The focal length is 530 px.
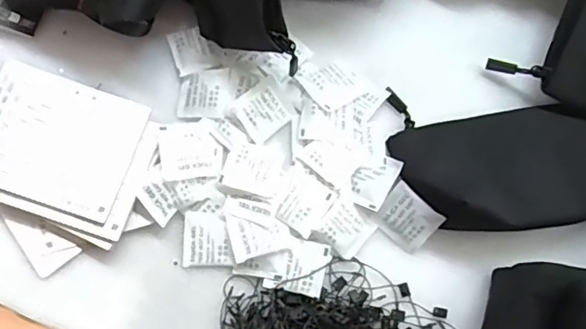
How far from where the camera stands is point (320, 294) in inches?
15.22

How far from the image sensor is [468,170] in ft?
1.300

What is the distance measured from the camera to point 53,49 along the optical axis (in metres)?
0.426

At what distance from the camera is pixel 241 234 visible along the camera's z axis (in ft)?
1.263

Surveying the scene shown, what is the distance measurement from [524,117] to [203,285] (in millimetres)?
283

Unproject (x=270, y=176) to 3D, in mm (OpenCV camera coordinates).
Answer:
(-17, 9, 393)

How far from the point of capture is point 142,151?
0.386m

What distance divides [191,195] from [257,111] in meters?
0.082

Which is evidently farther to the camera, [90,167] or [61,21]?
[61,21]

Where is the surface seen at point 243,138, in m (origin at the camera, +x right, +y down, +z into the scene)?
(-0.038, -0.021, 0.409)

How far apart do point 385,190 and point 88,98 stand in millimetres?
232

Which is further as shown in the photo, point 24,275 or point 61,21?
point 61,21

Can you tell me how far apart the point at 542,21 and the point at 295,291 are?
309mm

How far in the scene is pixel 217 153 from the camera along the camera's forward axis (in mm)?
403

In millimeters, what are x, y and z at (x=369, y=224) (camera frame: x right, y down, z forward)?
(59, 46, 402)

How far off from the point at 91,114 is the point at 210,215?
0.380 ft

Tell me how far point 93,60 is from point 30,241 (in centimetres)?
15.0

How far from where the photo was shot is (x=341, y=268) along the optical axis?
0.395 m

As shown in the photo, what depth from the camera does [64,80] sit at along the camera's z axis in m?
0.403

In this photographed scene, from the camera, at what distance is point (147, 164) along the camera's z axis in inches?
15.17
